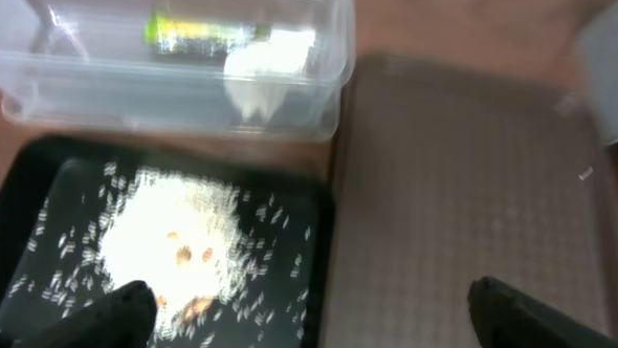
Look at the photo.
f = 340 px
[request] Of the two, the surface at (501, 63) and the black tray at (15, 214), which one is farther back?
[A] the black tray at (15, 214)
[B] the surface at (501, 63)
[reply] B
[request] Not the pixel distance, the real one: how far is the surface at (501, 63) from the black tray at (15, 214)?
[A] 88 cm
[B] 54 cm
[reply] B
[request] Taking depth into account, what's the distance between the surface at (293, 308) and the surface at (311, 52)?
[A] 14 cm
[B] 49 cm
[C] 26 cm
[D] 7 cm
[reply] C
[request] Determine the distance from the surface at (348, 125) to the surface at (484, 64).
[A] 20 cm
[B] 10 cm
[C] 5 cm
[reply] A
